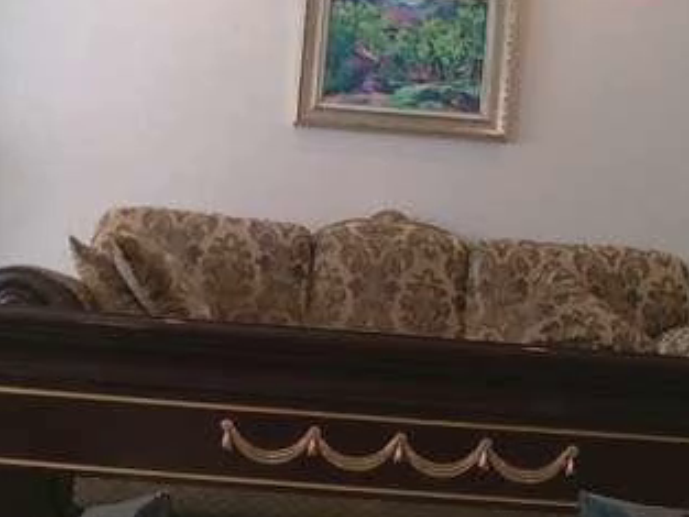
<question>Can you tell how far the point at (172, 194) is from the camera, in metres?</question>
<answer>3.24 m</answer>
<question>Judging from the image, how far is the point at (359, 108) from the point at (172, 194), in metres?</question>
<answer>0.77 m</answer>
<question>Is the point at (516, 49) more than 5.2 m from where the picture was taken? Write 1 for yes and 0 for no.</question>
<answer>0</answer>
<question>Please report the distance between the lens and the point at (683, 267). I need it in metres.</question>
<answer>2.94 m</answer>
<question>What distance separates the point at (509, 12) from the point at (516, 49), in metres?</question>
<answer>0.14 m</answer>
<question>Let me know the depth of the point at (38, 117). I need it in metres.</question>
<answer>3.28 m</answer>
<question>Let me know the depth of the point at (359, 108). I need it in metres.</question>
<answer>3.30 m</answer>
